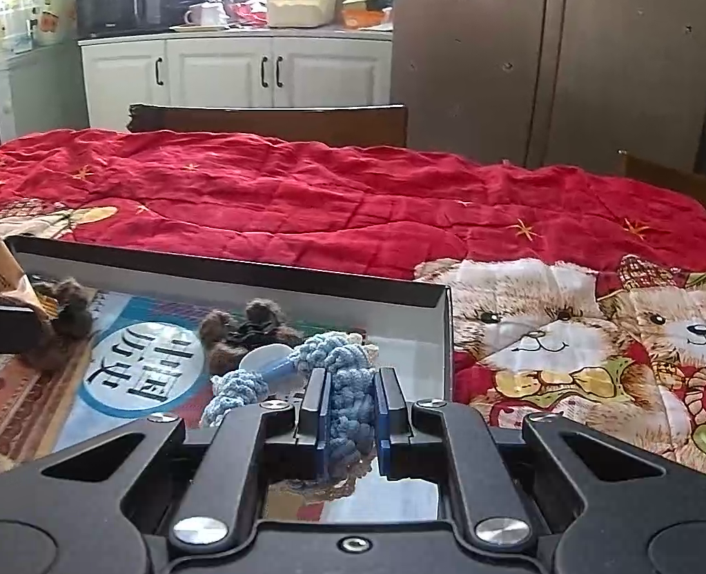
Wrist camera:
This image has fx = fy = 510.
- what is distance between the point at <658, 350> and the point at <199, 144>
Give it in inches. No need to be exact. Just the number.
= 21
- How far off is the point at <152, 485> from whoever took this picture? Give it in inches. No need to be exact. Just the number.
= 3
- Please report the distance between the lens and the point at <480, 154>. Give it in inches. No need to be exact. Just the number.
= 53
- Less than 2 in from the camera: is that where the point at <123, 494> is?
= Nope.
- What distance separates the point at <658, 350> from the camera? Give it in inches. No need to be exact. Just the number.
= 12
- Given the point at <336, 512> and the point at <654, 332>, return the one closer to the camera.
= point at <336, 512>
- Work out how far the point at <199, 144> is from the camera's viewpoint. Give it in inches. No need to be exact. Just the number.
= 23
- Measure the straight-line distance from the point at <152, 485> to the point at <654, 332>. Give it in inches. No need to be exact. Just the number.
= 13
